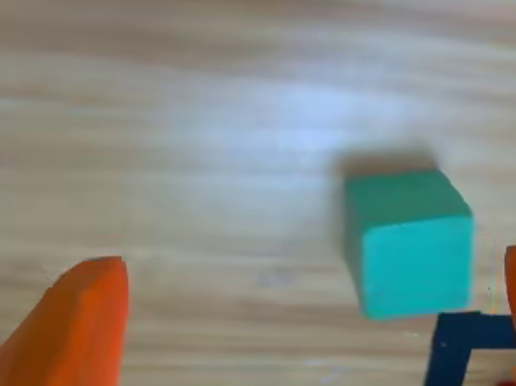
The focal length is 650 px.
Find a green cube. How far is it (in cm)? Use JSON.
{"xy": [408, 222], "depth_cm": 22.7}
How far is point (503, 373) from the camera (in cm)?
31.5
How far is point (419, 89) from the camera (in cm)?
24.5
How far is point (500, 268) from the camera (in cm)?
28.6
